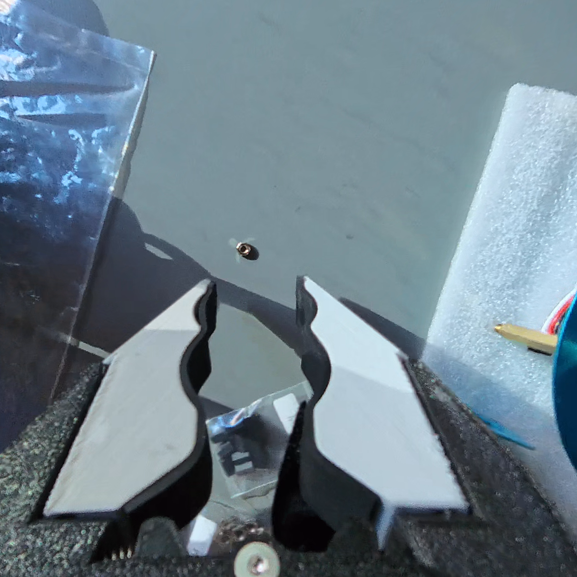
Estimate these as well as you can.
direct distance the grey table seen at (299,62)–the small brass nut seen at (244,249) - 75 mm
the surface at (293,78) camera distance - 160 mm
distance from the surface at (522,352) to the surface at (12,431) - 229 mm
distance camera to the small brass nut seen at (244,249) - 164 mm
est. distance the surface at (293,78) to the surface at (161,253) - 88 mm
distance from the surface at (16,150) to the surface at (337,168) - 133 mm
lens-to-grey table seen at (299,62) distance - 159 mm
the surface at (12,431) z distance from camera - 165 mm
